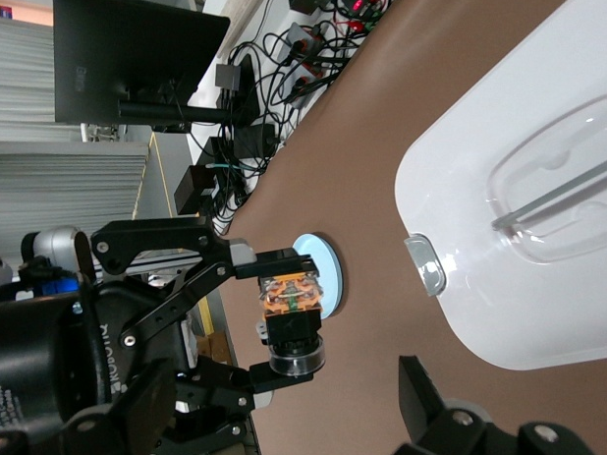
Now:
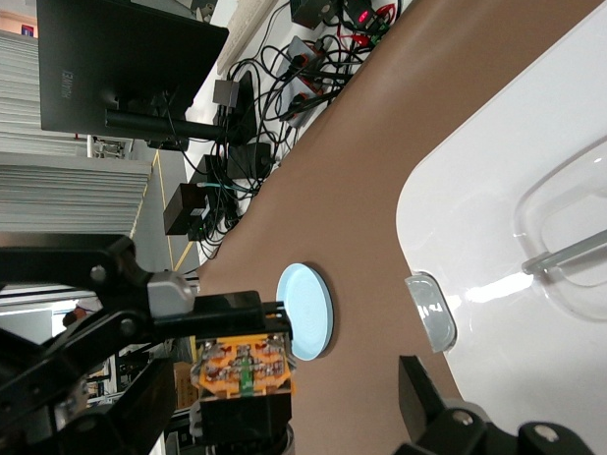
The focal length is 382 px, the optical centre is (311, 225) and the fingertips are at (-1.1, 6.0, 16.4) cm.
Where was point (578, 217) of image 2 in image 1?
[532, 185]
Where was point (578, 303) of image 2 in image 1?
[532, 249]
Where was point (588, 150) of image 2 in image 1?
[540, 132]
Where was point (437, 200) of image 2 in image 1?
[428, 175]
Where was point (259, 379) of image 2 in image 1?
[300, 301]
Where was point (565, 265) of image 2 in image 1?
[523, 222]
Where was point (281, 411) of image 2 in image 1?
[314, 321]
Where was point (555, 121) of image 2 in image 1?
[516, 110]
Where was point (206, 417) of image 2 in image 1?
[270, 326]
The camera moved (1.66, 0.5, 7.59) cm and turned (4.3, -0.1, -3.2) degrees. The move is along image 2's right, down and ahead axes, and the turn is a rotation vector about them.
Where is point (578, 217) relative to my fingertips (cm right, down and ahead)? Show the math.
Same point in image 1: (532, 185)
Lens distortion: small
Without the rotation = (532, 185) rotated by (-4.3, 0.1, 3.2) degrees = (533, 226)
Parallax in x = 533 - 578 = -45 px
Pixels from centre = 533 - 311 = 222 px
Depth = (focal length · move right - pixels from centre · move ahead) / parallax = (382 · 1.66 - 222 · 7.59) / (-45) = (634.12 - 1684.98) / (-45) = -1050.86 / (-45) = 23.4 cm
Right of the camera ≈ 16.6 cm
Down from the camera ≈ -0.5 cm
From the fingertips = (right, down, depth) - fingertips = (16.6, -0.5, 23.4) - (-1.1, 6.0, 16.4) = (17.7, -6.5, 7.0) cm
Between the fingers? no
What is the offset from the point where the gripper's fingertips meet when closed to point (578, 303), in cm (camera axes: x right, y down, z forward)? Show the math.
Same point in image 1: (532, 249)
Lens distortion: small
Without the rotation = (532, 249) rotated by (-4.3, 0.1, 3.2) degrees = (532, 290)
Parallax in x = 532 - 578 = -46 px
Pixels from centre = 532 - 311 = 221 px
Depth = (focal length · move right - pixels from centre · move ahead) / parallax = (382 · 1.66 - 221 · 7.59) / (-46) = (634.12 - 1677.39) / (-46) = -1043.27 / (-46) = 22.7 cm
Right of the camera ≈ 16.0 cm
Down from the camera ≈ 4.7 cm
From the fingertips = (right, down, depth) - fingertips = (16.0, 4.7, 22.7) - (-1.1, 6.0, 16.4) = (17.1, -1.3, 6.3) cm
Between the fingers? no
